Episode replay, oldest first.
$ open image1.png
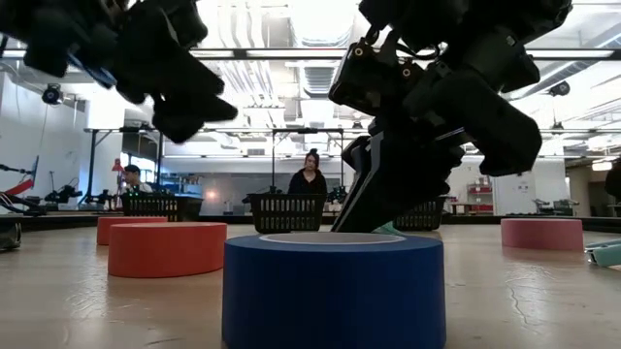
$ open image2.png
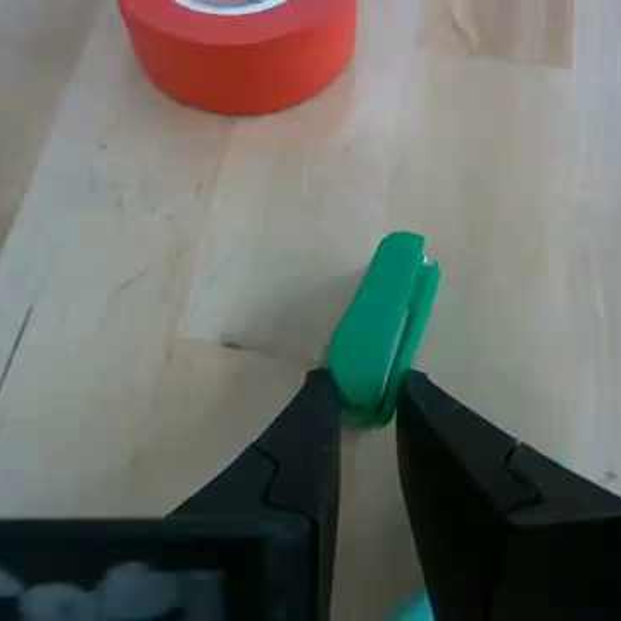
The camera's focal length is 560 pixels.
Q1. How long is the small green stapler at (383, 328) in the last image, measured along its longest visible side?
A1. roughly 4.0 cm

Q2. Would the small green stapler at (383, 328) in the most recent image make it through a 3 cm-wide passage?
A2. yes

